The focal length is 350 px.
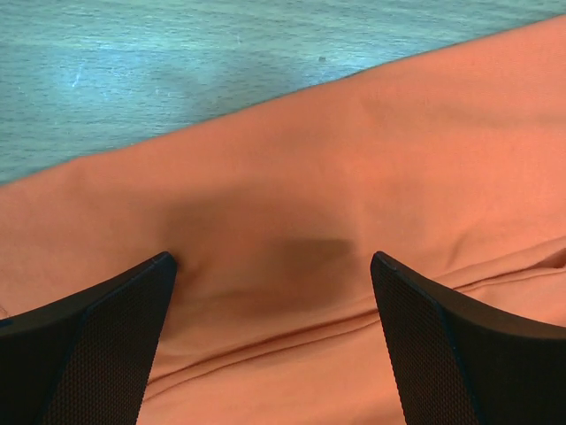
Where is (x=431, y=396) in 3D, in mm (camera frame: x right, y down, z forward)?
(38, 47, 89)

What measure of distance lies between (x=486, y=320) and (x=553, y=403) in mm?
22

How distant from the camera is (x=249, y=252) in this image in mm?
156

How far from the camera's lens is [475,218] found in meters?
0.168

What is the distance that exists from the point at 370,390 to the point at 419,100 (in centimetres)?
15.5

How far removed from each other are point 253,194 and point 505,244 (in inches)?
5.14

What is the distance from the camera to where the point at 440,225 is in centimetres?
16.7

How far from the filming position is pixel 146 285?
0.394 ft

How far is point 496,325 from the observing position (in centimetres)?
7.1

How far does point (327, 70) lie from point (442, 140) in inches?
2.39

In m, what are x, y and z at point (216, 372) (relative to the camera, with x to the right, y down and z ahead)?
(-0.035, 0.078, 0.173)

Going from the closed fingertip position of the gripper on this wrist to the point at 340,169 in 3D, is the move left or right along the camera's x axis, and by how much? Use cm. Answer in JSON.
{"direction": "right", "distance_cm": 3.0}

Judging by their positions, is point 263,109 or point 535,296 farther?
point 535,296

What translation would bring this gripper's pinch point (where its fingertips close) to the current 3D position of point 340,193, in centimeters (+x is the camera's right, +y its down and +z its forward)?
(3.1, -2.9, 0.6)

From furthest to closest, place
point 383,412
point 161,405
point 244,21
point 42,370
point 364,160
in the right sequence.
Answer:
point 383,412, point 161,405, point 364,160, point 244,21, point 42,370

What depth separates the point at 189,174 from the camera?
143mm

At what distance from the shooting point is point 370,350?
18.6 cm

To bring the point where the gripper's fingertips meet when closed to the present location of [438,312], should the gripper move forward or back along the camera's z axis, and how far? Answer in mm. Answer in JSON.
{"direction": "back", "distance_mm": 64}

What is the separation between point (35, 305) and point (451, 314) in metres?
0.165

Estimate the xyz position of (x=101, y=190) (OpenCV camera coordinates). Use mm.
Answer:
(-75, -11, 140)

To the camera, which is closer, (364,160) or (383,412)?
(364,160)

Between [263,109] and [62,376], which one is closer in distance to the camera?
[62,376]

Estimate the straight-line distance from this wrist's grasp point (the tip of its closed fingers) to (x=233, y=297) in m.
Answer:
0.028

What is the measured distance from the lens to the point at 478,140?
158 mm

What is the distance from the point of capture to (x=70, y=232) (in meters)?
0.144

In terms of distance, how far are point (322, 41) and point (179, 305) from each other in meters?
0.128

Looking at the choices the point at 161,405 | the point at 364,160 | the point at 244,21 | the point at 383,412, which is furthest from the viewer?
the point at 383,412
